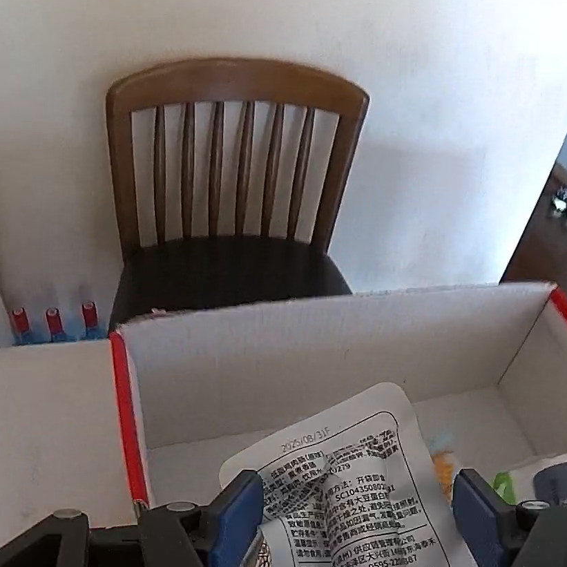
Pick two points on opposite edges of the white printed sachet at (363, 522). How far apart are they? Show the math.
Actual size ≈ 5.5 cm
Edges: (268, 557), (439, 496)
Size in pixels = √((439 - 268)² + (557 - 496)²) = 182 px
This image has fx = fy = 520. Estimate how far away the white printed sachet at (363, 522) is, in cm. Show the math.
Depth = focal length · actual size / size in pixels = 520 · 5.5 / 182 = 15.7 cm
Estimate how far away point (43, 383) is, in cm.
32.1
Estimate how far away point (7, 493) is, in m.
0.263
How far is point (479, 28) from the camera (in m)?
0.841
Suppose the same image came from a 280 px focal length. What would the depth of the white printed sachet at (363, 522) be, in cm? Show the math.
Depth = focal length · actual size / size in pixels = 280 · 5.5 / 182 = 8.5 cm
